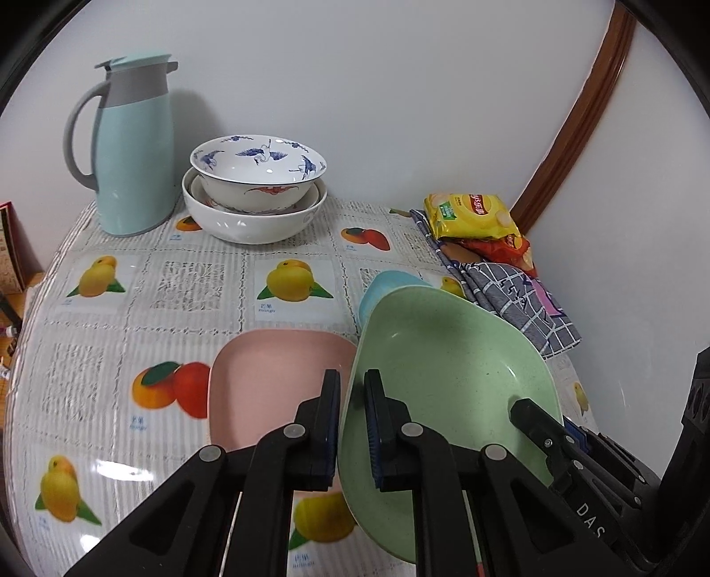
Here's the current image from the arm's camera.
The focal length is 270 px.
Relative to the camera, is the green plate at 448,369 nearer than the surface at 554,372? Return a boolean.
True
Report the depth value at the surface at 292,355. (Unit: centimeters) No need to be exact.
24 cm
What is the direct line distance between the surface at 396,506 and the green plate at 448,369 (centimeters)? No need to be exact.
9 cm
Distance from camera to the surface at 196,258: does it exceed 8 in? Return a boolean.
True
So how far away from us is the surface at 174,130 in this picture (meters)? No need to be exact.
0.29 m
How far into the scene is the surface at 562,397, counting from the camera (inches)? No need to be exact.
14 in
